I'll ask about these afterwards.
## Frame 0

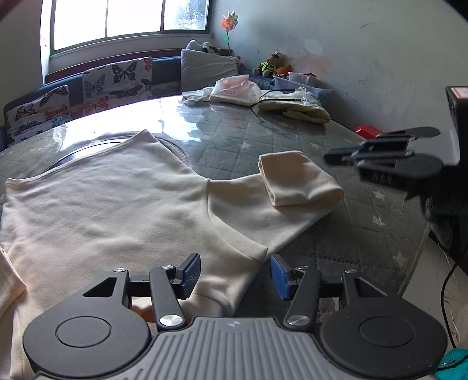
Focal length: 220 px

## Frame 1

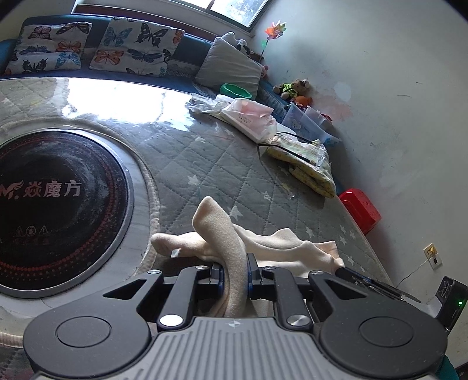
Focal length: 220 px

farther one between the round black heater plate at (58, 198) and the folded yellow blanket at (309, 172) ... folded yellow blanket
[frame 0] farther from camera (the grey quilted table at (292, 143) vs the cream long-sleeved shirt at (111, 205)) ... grey quilted table
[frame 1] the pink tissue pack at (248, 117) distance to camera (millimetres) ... 462
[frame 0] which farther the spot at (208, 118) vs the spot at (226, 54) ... spot at (226, 54)
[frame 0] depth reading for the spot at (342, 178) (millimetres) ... 309
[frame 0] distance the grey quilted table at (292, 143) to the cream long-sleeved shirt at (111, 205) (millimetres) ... 318
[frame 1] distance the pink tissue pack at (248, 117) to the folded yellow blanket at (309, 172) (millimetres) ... 185
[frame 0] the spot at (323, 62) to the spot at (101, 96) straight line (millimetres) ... 1808
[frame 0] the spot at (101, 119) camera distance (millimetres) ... 428
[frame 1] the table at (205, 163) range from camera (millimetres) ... 335
